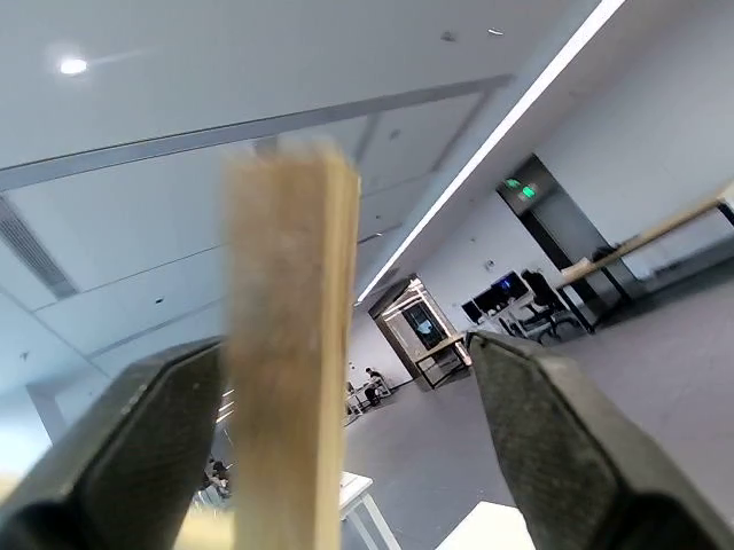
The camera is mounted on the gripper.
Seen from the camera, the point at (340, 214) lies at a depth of 91 mm.
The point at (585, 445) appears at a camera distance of 57 mm.
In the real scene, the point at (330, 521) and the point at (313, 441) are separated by 25 mm, point to point.
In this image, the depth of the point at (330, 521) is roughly 85 mm.
